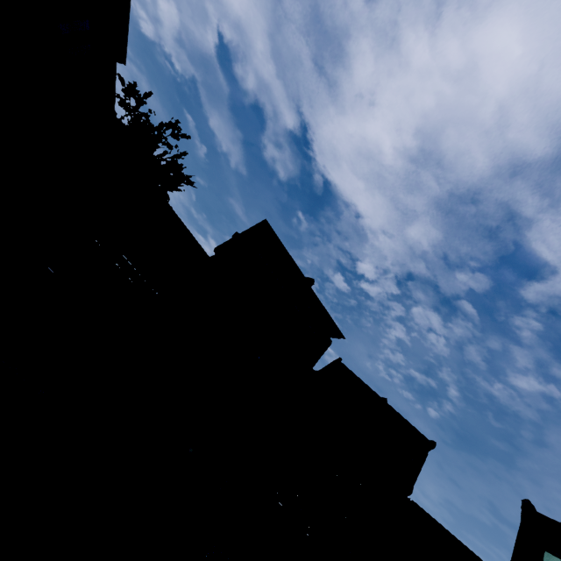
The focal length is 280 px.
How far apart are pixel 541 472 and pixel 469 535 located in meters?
26.7

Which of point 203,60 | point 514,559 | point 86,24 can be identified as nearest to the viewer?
point 86,24

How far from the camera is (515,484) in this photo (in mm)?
79312

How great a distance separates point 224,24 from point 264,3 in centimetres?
1243

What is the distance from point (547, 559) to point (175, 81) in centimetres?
10736

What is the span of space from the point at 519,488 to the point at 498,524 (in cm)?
1138

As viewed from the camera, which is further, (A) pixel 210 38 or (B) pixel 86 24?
(A) pixel 210 38

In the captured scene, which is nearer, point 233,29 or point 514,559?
point 514,559

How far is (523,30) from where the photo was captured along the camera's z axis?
78.9 metres

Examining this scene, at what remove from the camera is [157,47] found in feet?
247

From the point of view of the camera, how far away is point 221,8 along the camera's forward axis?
252 feet

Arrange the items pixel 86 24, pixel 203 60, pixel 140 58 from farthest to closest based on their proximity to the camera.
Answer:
1. pixel 203 60
2. pixel 140 58
3. pixel 86 24

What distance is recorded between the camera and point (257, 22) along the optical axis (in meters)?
79.7

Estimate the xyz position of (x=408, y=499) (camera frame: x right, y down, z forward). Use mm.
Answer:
(9864, 16800, 21547)

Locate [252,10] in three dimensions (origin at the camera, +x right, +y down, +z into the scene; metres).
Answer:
(-7.72, -75.37, 78.44)

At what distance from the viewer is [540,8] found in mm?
76500

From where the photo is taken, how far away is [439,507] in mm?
79438

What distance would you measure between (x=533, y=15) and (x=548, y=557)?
120 meters

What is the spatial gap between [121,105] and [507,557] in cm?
11994

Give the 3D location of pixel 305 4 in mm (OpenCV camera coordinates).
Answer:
(7114, -78502, 79875)

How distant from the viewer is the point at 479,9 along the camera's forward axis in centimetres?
7925

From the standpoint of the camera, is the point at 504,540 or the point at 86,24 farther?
the point at 504,540

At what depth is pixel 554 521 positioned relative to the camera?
20.0 metres
